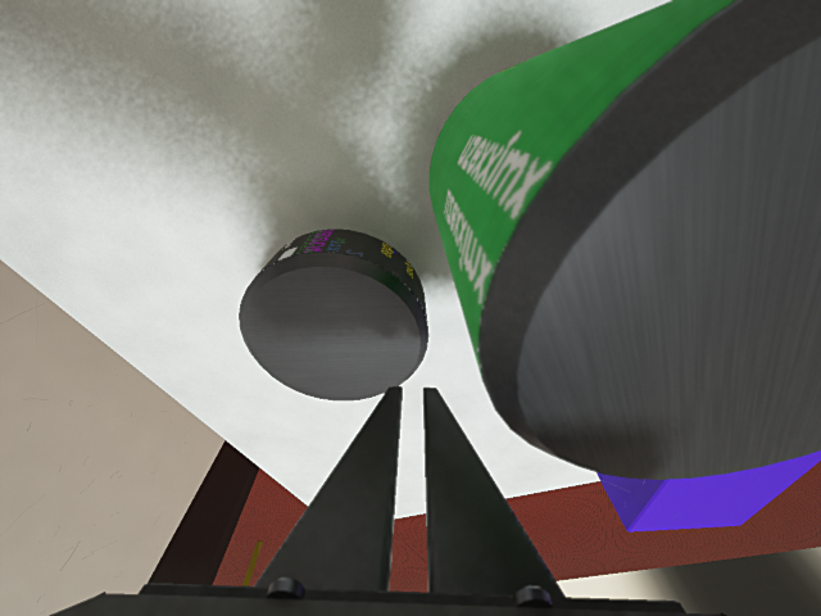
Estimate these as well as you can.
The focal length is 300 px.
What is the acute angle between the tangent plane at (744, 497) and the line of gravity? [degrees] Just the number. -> 90
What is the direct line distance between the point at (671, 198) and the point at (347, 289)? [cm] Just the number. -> 10.3
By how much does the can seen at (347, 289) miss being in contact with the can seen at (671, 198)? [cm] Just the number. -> 2.2
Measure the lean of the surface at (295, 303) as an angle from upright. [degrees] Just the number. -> 90
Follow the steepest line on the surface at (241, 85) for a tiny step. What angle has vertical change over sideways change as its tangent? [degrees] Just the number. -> 0
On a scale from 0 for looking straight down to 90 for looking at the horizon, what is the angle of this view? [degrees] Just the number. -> 34
